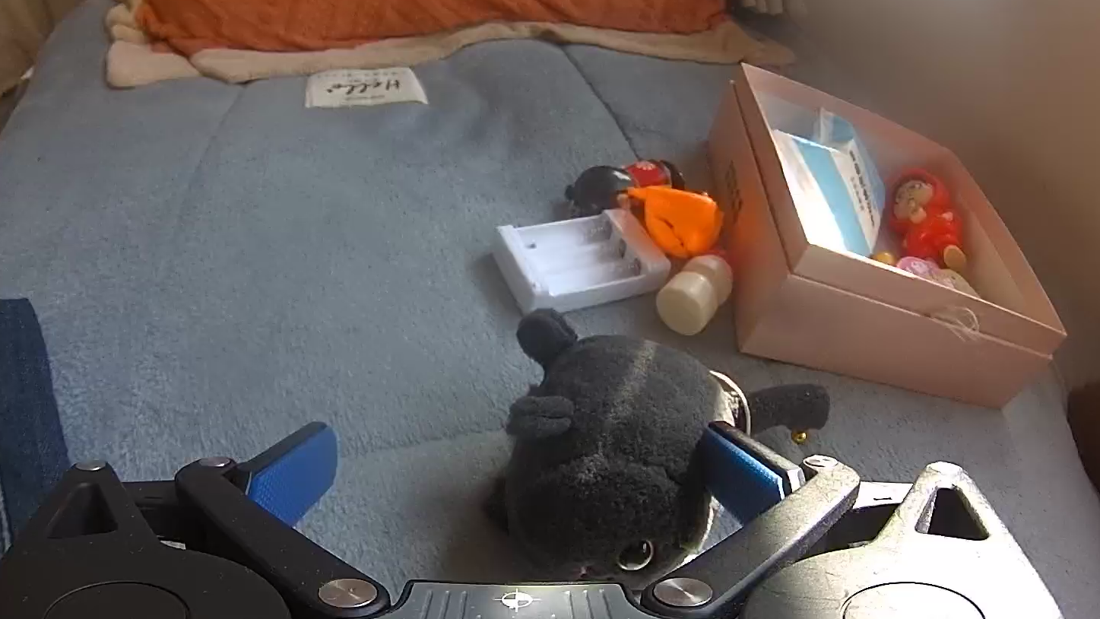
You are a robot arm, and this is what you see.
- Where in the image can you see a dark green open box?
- I can't spot any dark green open box.
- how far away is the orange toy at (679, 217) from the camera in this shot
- Estimated at 10.3 inches.
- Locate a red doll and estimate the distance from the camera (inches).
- (926, 221), 12.1 inches
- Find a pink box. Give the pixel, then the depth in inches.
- (892, 320), 8.5 inches
